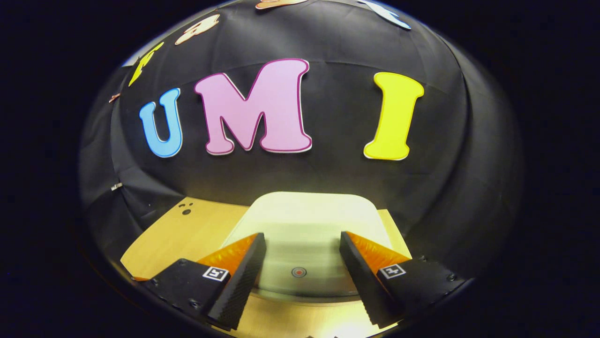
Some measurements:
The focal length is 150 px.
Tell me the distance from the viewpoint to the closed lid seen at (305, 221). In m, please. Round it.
0.21 m.
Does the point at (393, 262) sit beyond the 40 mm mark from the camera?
yes
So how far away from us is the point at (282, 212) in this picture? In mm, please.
About 229 mm from the camera.
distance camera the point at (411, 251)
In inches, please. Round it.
About 20 in from the camera.
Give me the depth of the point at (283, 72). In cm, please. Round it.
The point at (283, 72) sits about 29 cm away.
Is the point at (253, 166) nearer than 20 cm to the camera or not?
no
